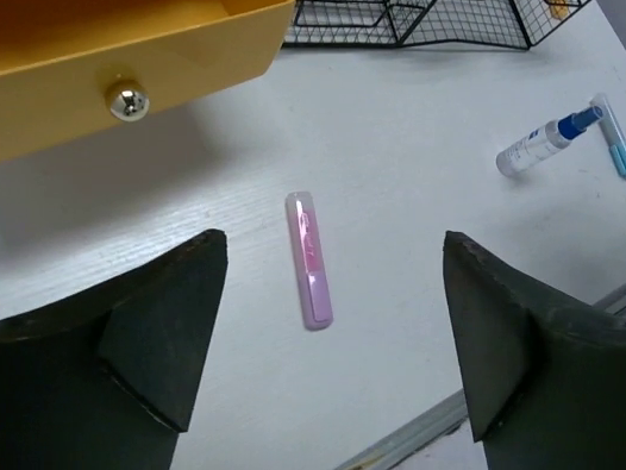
**What's the left-right separation from the fingertips to the bottle at 552,137? Tell me briefly.**
Something like 20.8 cm to the right.

**How far laterally do the gripper fingers have to travel to be aligned with the small metal ball knob at 126,95? Tell me briefly.**
11.7 cm to the left, approximately.

**Advance the TCP 10 cm along its approach direction: would it remain short of the blue cap at 574,125? Return a boolean.**
true

**Looking at the image, how far left or right of the fingertips is the blue cap at 574,125? Tell me briefly.**
Estimate: 22.2 cm to the right.

**if the hand moves 16 cm straight ahead, does it still fall short of the bottle at 552,137
Return a boolean.**
true

